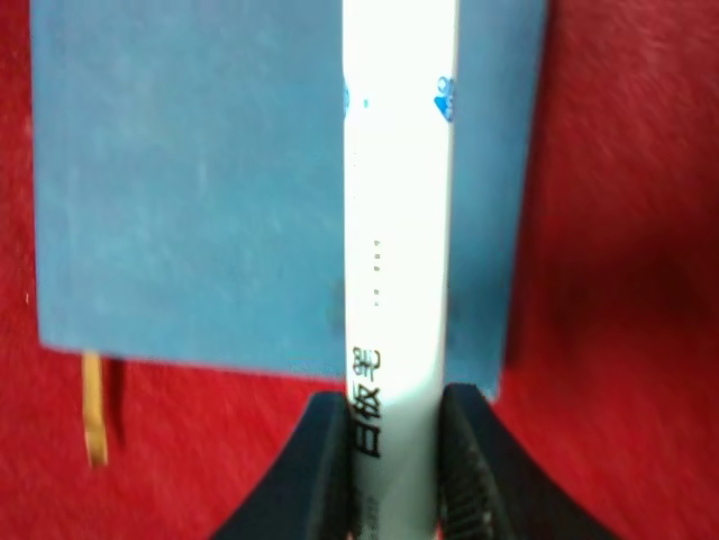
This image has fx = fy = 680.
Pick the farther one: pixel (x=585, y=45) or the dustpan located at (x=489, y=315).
I can't find the dustpan in this picture.
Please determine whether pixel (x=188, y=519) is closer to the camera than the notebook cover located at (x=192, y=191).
nope
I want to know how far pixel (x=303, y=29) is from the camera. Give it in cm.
around 17.9 cm
